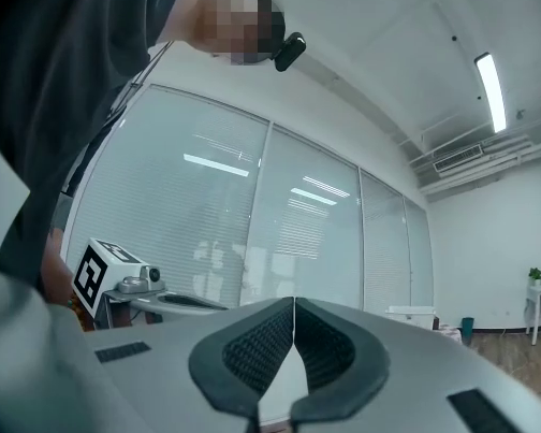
Query: what's the real distance the surface at (427, 219) to the surface at (305, 230)
Use feet.
Result: 9.9 feet
Query: how far away is the surface at (312, 97) from the camera in this shot
Use feet.
Result: 5.6 feet
Query: How far does the camera sit from the surface at (417, 136)? Use feet.
Result: 6.4 feet
Query: From where this photo was taken, how far away is the surface at (427, 219)? Use feet.
Result: 7.5 feet
